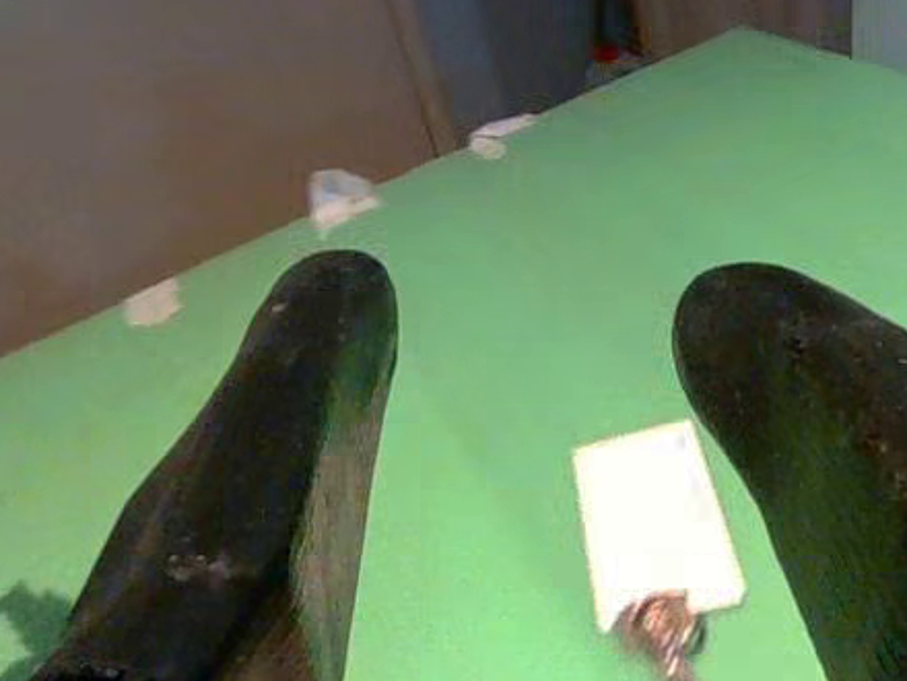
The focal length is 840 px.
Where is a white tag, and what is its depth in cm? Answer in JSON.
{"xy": [654, 521], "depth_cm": 32.6}
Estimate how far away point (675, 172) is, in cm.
55.0
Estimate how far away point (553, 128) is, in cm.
64.2
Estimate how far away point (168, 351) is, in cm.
51.2
